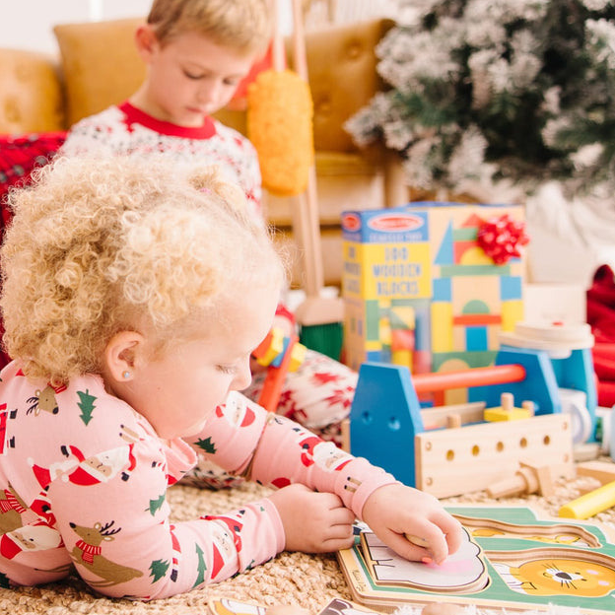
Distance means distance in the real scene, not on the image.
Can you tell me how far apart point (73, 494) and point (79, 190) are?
0.76 ft

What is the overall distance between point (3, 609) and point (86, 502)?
138 millimetres

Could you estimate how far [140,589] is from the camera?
0.61 m

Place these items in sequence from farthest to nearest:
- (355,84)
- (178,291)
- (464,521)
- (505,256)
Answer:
(355,84), (505,256), (464,521), (178,291)

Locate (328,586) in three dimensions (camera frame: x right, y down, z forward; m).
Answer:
(0.02, 0.24, 0.66)

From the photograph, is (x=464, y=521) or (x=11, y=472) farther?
(x=464, y=521)

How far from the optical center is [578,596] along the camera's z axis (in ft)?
2.02

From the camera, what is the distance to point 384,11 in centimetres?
278

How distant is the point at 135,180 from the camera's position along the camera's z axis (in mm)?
623

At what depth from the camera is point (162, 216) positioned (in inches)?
22.1

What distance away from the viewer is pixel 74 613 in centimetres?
59

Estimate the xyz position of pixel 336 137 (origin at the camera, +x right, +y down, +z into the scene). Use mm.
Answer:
(83, -483, 2204)

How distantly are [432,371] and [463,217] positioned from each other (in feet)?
0.83

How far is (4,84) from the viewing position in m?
2.10

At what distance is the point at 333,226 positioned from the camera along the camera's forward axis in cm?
214

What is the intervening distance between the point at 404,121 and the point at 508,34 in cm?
31

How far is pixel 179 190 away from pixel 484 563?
42 centimetres

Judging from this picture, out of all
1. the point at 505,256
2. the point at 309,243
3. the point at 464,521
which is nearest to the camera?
the point at 464,521

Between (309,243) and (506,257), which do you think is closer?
(506,257)

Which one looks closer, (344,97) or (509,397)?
(509,397)

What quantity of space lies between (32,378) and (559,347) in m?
0.72

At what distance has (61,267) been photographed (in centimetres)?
58

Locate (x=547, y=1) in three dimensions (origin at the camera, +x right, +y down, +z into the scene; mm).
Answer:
(488, -622, 1584)
